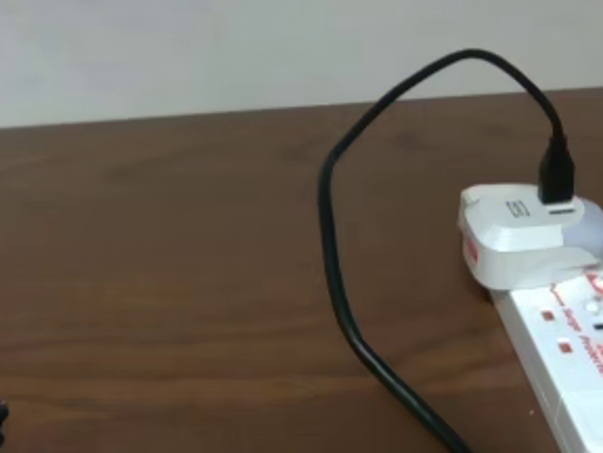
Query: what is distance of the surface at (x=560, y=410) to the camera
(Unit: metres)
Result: 0.286 metres
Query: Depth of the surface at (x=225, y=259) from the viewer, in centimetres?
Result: 42.9 centimetres
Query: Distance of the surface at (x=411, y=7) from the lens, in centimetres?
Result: 58.0 centimetres
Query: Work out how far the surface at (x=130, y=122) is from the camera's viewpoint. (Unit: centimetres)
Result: 62.3 centimetres
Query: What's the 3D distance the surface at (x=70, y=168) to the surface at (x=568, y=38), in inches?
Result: 17.6 inches
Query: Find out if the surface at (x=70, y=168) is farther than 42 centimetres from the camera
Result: yes
